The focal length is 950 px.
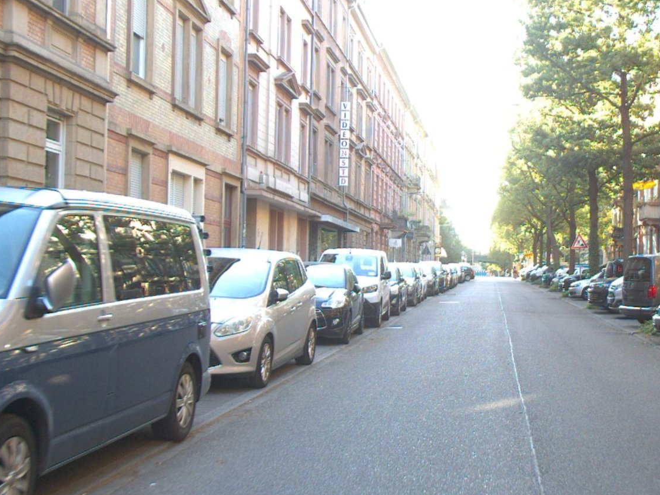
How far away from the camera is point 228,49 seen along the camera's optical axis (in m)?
29.0

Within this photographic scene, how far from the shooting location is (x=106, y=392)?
6.41 metres

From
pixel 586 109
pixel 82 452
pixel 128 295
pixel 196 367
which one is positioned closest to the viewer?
pixel 82 452

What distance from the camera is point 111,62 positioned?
20.6 m

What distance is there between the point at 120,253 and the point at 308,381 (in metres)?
5.86

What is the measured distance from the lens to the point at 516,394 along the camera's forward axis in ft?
37.2

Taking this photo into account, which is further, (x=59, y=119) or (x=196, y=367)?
(x=59, y=119)

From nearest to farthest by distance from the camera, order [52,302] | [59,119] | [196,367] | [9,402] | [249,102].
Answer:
[9,402] → [52,302] → [196,367] → [59,119] → [249,102]

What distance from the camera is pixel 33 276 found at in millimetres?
5641

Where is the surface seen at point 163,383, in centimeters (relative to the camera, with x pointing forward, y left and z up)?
(761, 130, -102)

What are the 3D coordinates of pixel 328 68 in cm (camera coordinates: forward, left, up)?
(4678, 7, 835)

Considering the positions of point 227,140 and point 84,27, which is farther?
point 227,140

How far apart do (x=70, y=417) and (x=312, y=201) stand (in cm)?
3685

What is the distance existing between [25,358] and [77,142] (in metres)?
13.8

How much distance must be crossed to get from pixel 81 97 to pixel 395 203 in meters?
60.4

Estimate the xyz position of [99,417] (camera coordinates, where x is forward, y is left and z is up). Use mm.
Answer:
(6341, 1490, -1055)

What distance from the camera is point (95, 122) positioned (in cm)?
1948

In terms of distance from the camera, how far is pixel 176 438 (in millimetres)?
8107

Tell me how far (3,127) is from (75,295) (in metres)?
11.3

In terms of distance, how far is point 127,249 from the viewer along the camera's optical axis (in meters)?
7.05

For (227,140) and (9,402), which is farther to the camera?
(227,140)

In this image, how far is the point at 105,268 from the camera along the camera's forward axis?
6576mm

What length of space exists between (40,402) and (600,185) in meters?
43.1
